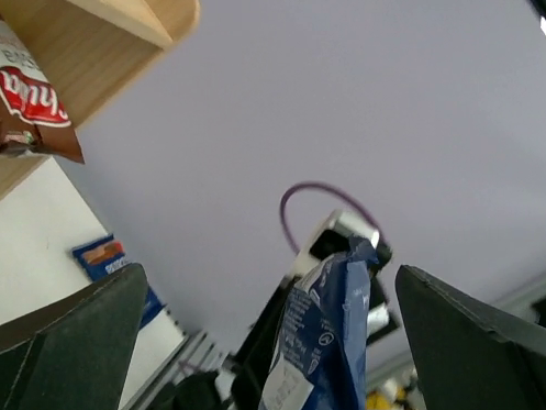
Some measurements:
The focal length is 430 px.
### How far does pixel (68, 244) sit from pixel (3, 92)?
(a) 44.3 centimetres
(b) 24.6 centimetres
(a) 44.3 centimetres

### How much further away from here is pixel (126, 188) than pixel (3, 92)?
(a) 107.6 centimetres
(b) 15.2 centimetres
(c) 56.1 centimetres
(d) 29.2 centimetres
(c) 56.1 centimetres

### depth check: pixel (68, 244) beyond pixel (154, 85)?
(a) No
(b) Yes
(a) No

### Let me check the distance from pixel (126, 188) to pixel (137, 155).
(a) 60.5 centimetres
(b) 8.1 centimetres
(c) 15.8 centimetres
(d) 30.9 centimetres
(b) 8.1 centimetres

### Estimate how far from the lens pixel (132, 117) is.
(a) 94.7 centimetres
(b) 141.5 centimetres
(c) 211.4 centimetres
(a) 94.7 centimetres

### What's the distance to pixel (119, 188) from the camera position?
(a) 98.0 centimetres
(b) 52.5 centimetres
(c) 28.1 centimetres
(a) 98.0 centimetres

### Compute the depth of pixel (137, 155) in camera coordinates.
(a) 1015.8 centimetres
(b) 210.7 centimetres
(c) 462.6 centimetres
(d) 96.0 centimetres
(d) 96.0 centimetres

